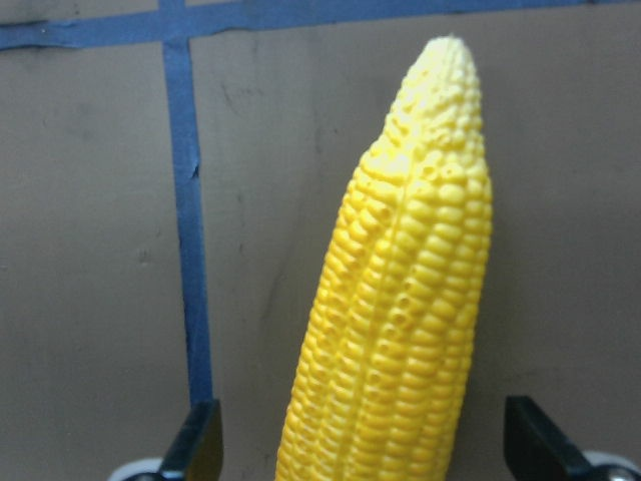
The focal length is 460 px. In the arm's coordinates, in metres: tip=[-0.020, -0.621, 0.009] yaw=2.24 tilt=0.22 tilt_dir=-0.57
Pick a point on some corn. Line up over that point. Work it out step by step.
Corn: pixel (379, 390)
Going straight down, the gripper lands at: (361, 398)
Offset right in the picture ≈ 0.010 m
Offset up in the picture ≈ 0.028 m
Picture right, in the arm's axes = (cos(yaw), sin(yaw)) = (cos(2.24), sin(2.24)) = (-0.620, 0.784)
Picture up, in the arm's axes = (-sin(yaw), cos(yaw)) = (-0.784, -0.620)
Move = offset right · picture right + offset up · picture up = 0.010 · (-0.620, 0.784) + 0.028 · (-0.784, -0.620) = (-0.028, -0.010) m
Goal = tip + move = (-0.020, -0.621) + (-0.028, -0.010) = (-0.048, -0.631) m
Length of the move = √((-0.028)² + (-0.010)²) = 0.030 m
Already lined up (within 0.02 m)? 0.030 ≥ 0.02, so no
